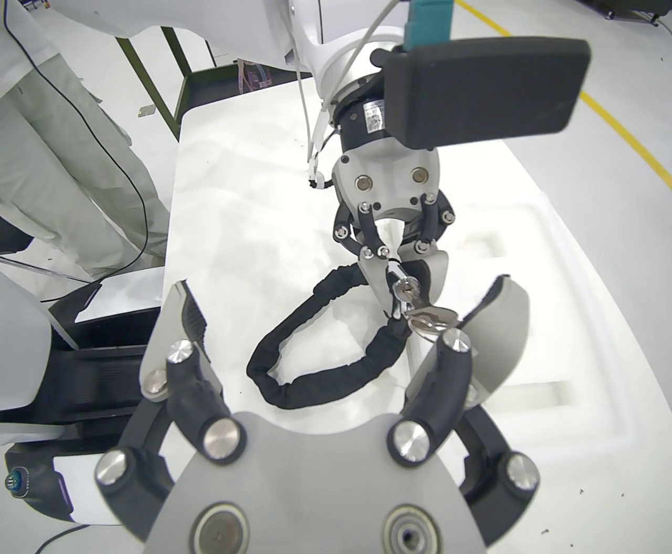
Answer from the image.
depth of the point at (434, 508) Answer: 1.9 in.
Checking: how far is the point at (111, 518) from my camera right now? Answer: 18.1 in.
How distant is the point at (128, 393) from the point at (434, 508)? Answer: 30.7 in.
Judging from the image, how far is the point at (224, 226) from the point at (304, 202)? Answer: 5.4 in.
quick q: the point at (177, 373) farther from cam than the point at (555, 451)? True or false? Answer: False.
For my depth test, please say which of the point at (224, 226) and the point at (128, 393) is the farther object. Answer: The point at (128, 393).
